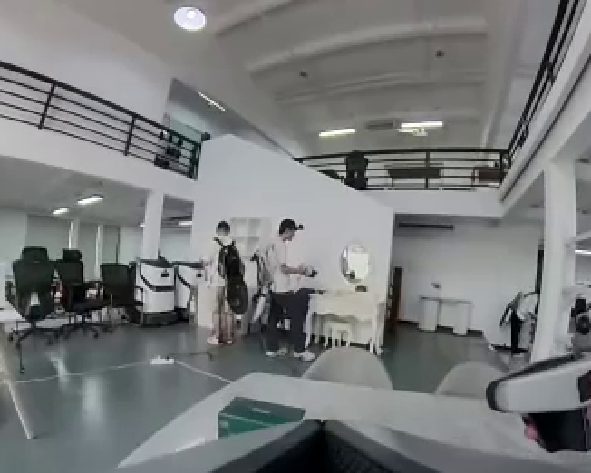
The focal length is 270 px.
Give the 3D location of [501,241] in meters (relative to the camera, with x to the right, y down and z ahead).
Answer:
(4.135, -0.031, 4.694)

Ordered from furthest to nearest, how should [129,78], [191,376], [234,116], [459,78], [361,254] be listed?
[234,116] > [459,78] > [129,78] > [361,254] > [191,376]

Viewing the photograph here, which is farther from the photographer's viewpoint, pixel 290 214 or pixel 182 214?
pixel 182 214

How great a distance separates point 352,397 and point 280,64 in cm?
708.8

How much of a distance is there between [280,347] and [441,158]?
15.308 feet

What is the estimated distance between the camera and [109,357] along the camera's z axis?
103.87 inches

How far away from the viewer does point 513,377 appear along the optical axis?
152 mm

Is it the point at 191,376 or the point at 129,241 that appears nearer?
the point at 191,376

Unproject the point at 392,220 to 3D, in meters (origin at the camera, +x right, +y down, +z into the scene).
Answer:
(1.414, -0.267, 3.891)

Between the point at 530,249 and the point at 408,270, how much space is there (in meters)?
2.58

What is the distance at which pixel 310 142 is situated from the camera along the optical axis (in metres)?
7.36

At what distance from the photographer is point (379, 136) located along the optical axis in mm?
6614

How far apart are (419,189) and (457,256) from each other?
160.3 centimetres

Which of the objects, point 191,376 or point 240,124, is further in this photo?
point 240,124

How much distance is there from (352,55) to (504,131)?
3.71 metres

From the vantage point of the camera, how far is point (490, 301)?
455.1 cm

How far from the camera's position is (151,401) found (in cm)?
187.3

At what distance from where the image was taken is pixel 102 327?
12.222 ft

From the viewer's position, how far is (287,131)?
7.42m

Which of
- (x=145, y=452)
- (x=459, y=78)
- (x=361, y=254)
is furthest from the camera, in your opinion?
(x=459, y=78)

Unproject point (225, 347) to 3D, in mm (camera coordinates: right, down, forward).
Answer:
(-976, 1480, 3470)

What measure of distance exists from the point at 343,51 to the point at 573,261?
5739mm

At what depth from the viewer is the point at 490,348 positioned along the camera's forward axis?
12.282 ft
